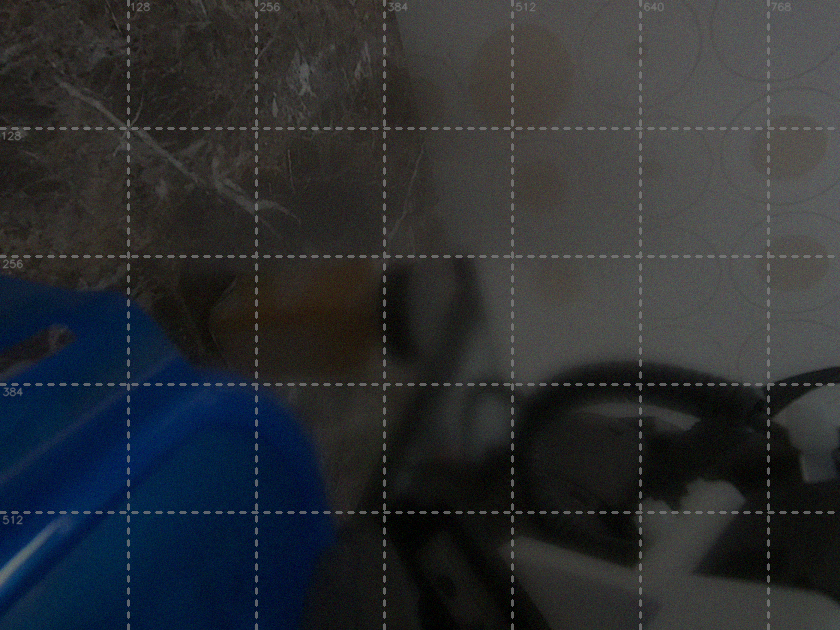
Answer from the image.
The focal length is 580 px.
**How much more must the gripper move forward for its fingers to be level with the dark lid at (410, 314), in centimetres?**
14.5 cm

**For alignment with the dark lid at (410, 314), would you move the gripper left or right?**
right

